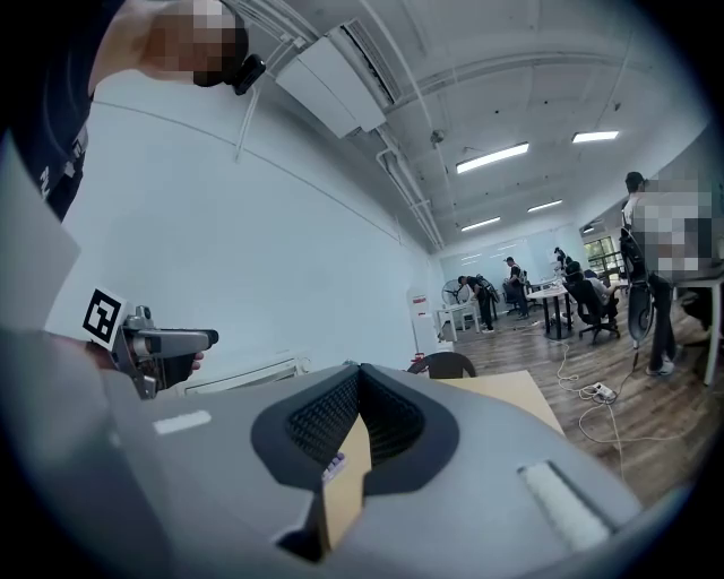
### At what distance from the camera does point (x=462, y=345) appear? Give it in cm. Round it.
303 centimetres

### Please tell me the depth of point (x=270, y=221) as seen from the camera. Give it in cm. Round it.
87 centimetres

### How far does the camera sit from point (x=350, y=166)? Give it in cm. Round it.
200 centimetres

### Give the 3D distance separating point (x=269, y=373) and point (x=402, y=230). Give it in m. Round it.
3.36 metres

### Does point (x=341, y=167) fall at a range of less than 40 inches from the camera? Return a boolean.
false

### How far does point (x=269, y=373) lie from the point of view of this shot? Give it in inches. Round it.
17 inches

